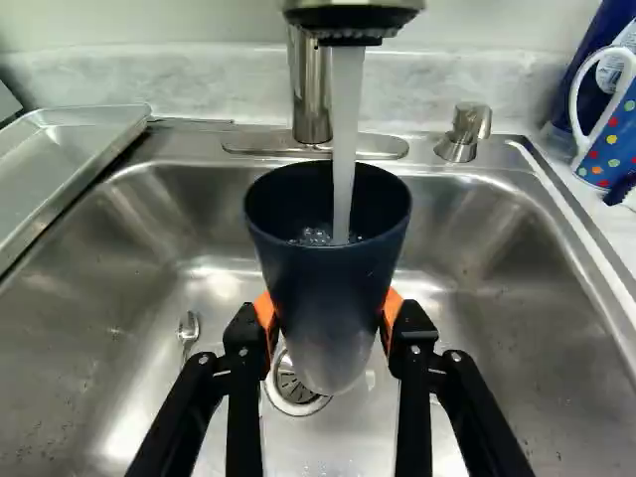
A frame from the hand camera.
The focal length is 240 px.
Of the faucet at 350,18 and the metal tray at 76,149, the one with the larger depth is the metal tray.
The distance from the camera to the soap pump at 463,132 comes out to 28.7 centimeters.
The spot at pixel 413,241 sits 36.9 centimeters from the camera.
The distance from the camera to the spot at pixel 553,182 comes out to 28.4 centimeters.
Of the spot at pixel 82,247 and the spot at pixel 169,322, the lower depth value goes to the spot at pixel 82,247.
The direct distance between the spot at pixel 169,322 and the metal tray at 76,149 works out to 29.1 centimeters.
In camera coordinates, the spoon-like utensil at 188,328 has a depth of 37.7 centimeters.
From the lens, the spot at pixel 521,35 is about 29.7 centimeters away.
